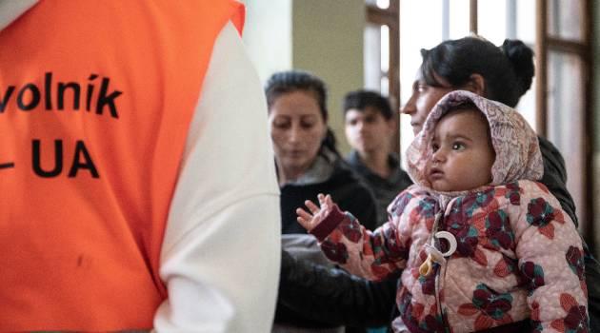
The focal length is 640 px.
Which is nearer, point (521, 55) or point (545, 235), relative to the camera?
point (545, 235)

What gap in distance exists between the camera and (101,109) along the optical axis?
807 millimetres

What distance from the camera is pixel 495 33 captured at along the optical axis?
22.6ft

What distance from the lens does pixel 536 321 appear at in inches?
48.8

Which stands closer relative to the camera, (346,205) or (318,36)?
(346,205)

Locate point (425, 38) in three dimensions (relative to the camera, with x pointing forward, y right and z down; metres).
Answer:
(5.92, 1.15, -1.18)

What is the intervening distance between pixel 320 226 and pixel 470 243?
1.09 feet

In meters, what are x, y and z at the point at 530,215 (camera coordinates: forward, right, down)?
(1.29, 0.46, 0.10)

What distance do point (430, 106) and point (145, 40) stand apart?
0.92m

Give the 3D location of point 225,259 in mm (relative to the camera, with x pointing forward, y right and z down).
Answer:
(770, -90, 111)

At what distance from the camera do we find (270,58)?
4.42 metres

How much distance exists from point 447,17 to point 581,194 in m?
3.10

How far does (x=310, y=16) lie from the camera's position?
14.7 ft

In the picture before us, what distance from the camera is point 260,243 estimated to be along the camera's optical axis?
797mm

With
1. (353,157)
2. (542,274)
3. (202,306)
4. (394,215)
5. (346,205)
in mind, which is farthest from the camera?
(353,157)

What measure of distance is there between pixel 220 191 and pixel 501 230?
0.73 m

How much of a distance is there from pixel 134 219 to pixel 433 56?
3.42ft

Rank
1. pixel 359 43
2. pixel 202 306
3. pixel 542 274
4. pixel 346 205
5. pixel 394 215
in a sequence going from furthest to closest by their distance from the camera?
pixel 359 43 → pixel 346 205 → pixel 394 215 → pixel 542 274 → pixel 202 306

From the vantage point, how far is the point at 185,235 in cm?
77

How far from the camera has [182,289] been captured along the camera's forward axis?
30.1 inches

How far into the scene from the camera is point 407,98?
68.2 inches

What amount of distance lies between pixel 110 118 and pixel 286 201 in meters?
1.32

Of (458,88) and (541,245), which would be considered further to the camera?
(458,88)
